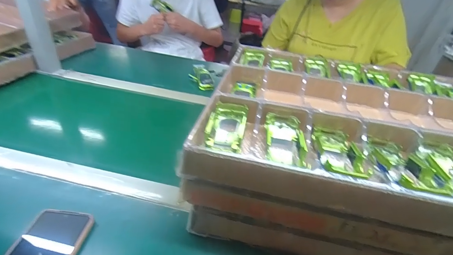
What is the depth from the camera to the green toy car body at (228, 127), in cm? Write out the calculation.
Edges: (229, 103), (222, 151)
Physical span across the view ~ 7.7 cm
Span in the image = sqrt((229 - 222)**2 + (151 - 103)**2) = 49 px
Focal length ~ 240 px
Depth = focal length * physical span / span in the image = 240 * 7.7 / 49 = 37.7 cm
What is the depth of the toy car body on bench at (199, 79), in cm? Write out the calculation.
Edges: (193, 65), (213, 89)
Physical span across the view ~ 10.4 cm
Span in the image = sqrt((213 - 193)**2 + (89 - 65)**2) = 31 px
Depth = focal length * physical span / span in the image = 240 * 10.4 / 31 = 80.5 cm
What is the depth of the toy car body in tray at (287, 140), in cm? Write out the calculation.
Edges: (288, 115), (288, 165)
Physical span across the view ~ 7.6 cm
Span in the image = 165 - 115 = 50 px
Depth = focal length * physical span / span in the image = 240 * 7.6 / 50 = 36.5 cm
